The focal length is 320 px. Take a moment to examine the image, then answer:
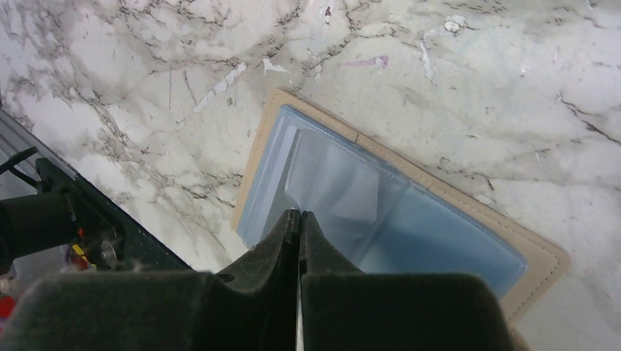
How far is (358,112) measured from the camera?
0.521ft

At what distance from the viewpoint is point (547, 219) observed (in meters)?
0.123

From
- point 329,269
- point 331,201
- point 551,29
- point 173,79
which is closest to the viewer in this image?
point 329,269

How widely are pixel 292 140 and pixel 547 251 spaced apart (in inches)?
5.12

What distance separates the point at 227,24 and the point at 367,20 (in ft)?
0.309

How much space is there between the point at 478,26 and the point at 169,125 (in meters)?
0.216

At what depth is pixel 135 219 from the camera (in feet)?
1.014

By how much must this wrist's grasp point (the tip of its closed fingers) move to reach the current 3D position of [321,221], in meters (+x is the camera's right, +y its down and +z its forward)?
(0.010, 0.006, 0.025)

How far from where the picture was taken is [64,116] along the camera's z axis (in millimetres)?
352

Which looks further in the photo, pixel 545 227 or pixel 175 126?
pixel 175 126

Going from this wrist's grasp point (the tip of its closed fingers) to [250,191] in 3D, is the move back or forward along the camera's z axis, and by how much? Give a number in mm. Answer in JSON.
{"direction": "forward", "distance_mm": 61}

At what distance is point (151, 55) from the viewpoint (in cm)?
24.4

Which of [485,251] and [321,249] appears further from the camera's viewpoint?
[485,251]

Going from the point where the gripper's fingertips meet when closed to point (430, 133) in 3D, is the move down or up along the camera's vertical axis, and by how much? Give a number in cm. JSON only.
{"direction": "up", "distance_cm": 3.8}

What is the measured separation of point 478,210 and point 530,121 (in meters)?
0.041

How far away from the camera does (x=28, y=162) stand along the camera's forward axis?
16.23 inches

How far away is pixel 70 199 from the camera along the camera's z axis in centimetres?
34.6

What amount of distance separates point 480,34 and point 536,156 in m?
0.053

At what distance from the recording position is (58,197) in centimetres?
34.7

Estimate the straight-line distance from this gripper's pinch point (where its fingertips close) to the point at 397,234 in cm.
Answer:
4.9

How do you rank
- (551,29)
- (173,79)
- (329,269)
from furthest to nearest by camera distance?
(173,79)
(551,29)
(329,269)

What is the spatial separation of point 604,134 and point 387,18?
9.5 cm

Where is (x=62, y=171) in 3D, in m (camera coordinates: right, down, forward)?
(-0.302, -0.007, 0.380)

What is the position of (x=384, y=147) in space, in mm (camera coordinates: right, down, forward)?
(35, -14, 154)

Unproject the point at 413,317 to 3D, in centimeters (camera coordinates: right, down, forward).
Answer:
(1.0, 1.4, 3.1)

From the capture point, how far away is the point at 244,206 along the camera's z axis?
215 millimetres

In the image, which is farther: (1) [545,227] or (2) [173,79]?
(2) [173,79]
